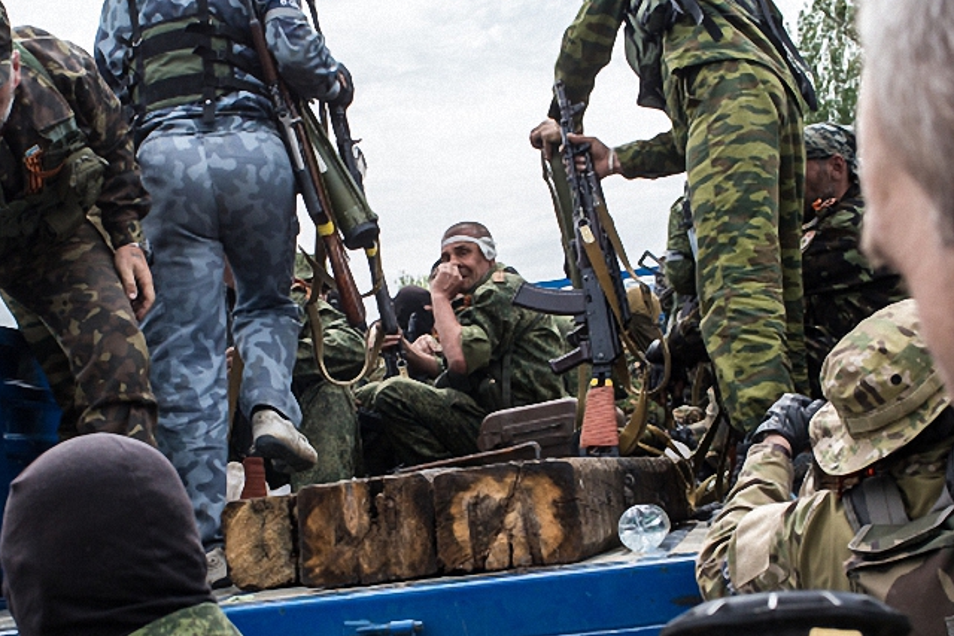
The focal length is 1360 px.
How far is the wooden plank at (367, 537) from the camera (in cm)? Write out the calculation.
Edges: (297, 528), (434, 528)
Real size ≈ 35.7 cm
Size in pixels = 434 - 297 = 137 px
Depth = focal length * real size / size in pixels = 1360 * 35.7 / 137 = 354.4 cm
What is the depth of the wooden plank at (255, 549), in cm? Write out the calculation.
Edges: (258, 497), (258, 590)
Real size ≈ 25.2 cm
Size in pixels = 590 - 497 = 93 px
Depth = focal length * real size / size in pixels = 1360 * 25.2 / 93 = 368.5 cm
